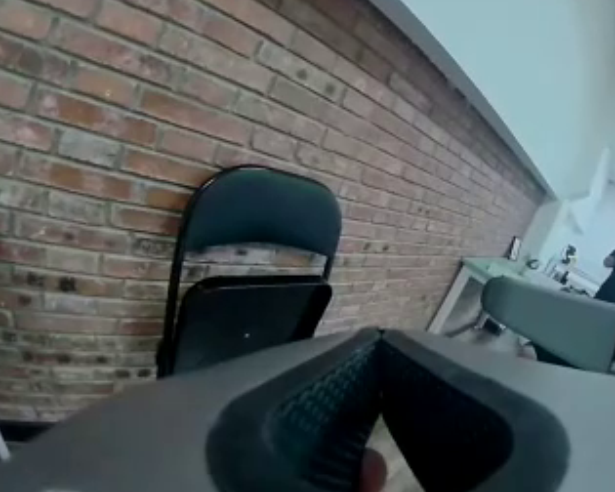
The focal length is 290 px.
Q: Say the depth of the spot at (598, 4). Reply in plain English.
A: Looks like 90.4 cm.
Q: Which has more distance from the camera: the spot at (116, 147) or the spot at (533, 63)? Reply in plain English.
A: Farther: the spot at (533, 63)
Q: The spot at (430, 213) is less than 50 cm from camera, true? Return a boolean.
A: false
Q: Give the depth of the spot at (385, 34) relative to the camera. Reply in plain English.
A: Estimated at 62.9 cm.
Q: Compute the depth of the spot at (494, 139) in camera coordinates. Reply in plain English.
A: The spot at (494, 139) sits about 116.8 cm away.
